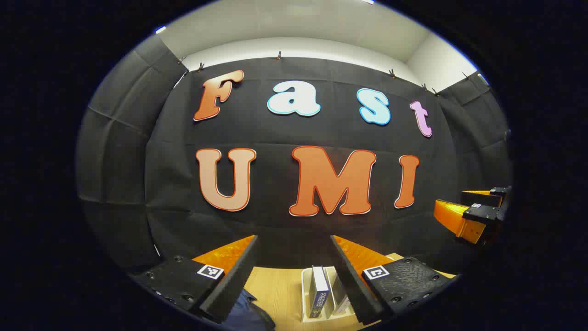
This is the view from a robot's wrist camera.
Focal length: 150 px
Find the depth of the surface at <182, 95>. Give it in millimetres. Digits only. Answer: 561
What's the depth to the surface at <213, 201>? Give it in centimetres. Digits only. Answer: 59.2
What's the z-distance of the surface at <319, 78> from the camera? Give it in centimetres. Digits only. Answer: 60.3
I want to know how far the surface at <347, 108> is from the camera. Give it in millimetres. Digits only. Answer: 599
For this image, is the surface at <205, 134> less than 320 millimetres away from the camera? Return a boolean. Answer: false
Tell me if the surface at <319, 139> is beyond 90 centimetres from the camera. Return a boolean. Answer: false
